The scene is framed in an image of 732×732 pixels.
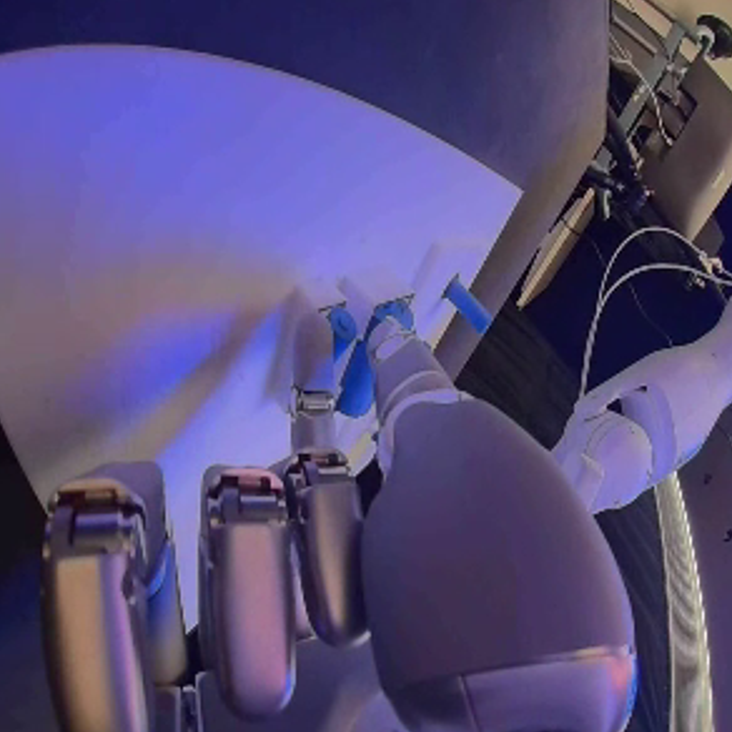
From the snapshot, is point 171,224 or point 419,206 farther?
point 419,206

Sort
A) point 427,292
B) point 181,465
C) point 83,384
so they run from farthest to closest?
1. point 427,292
2. point 181,465
3. point 83,384

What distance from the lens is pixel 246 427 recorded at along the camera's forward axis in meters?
0.170

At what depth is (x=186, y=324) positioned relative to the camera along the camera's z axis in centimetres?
10.3

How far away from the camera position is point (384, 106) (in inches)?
4.54

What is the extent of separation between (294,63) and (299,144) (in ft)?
0.070

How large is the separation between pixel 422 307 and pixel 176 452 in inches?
7.33

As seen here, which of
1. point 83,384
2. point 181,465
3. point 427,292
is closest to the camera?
point 83,384

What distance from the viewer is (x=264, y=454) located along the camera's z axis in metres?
0.202

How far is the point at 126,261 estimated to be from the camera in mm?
74

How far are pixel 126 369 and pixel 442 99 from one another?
0.153 m

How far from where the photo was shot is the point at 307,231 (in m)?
0.124

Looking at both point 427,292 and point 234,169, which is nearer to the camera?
point 234,169

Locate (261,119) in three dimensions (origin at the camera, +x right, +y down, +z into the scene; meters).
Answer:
(-0.028, -0.056, 0.083)

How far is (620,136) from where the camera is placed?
21.75 inches

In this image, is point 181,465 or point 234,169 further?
point 181,465

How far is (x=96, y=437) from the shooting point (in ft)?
0.296

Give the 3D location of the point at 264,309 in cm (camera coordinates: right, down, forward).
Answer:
(-4.0, -1.9, 13.1)

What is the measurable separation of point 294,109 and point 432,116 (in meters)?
0.077

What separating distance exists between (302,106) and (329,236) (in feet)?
0.165

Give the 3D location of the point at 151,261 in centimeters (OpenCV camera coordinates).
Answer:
(-5.8, -2.5, 8.1)

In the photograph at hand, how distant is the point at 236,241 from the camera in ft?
0.333

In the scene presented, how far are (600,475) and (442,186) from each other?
246 millimetres
